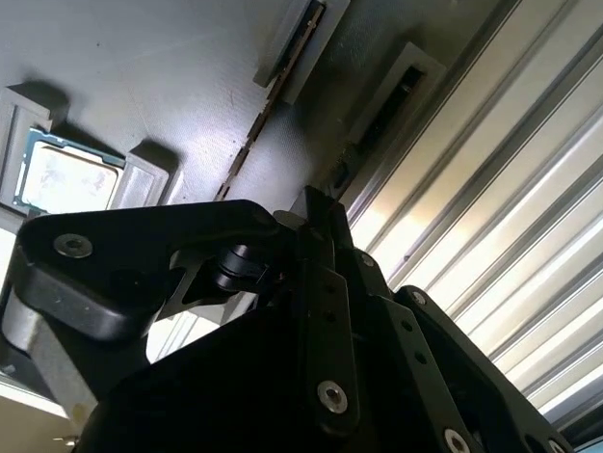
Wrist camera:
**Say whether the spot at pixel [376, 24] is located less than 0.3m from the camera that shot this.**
Yes

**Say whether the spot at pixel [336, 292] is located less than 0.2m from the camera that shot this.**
Yes

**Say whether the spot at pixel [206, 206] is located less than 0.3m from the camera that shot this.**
Yes

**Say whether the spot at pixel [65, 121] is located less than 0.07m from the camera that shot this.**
No

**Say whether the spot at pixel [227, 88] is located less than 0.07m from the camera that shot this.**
No

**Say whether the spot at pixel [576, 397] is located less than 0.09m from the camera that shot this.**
No

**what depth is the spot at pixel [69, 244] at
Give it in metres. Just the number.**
0.073

